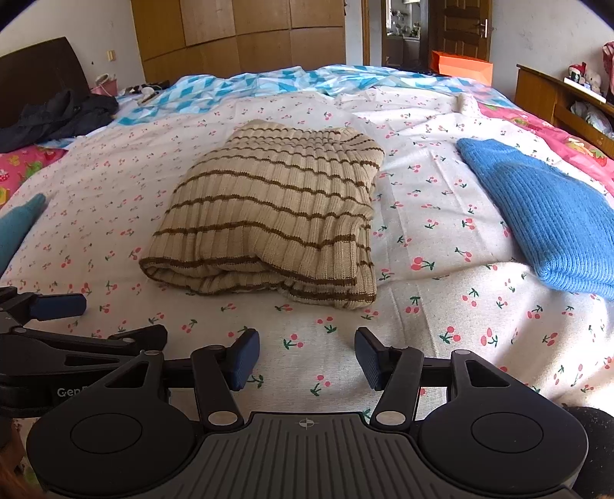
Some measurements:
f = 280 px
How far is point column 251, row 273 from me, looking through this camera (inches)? about 7.7 inches
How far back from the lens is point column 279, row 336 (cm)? about 17.3 centimetres
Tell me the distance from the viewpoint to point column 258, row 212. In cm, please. about 19.8 centimetres
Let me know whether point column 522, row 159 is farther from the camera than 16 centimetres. yes
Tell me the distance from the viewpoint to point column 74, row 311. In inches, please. about 6.8 inches
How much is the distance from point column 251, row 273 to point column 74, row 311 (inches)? about 6.1 inches
